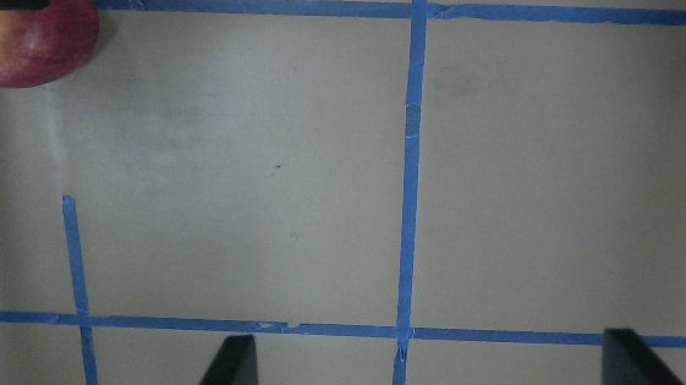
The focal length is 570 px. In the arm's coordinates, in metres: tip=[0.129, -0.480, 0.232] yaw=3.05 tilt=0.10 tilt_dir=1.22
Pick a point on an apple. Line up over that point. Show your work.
Apple: at (37, 45)
Where the gripper would land: (410, 152)
Offset right in the picture: about -0.209 m
Offset up in the picture: about 0.081 m
Picture right, in the arm's axes = (cos(yaw), sin(yaw)) = (cos(3.05), sin(3.05)) = (-0.996, 0.091)
Picture up, in the arm's axes = (-sin(yaw), cos(yaw)) = (-0.091, -0.996)
Move = offset right * picture right + offset up * picture up = -0.209 * (-0.996, 0.091) + 0.081 * (-0.091, -0.996) = (0.201, -0.100) m
New position = tip + move = (0.129, -0.480) + (0.201, -0.100) = (0.330, -0.580) m
Distance to move = sqrt(0.201^2 + (-0.100)^2) = 0.225 m
Lined up before the move (within 0.02 m)? 0.225 >= 0.02, so no
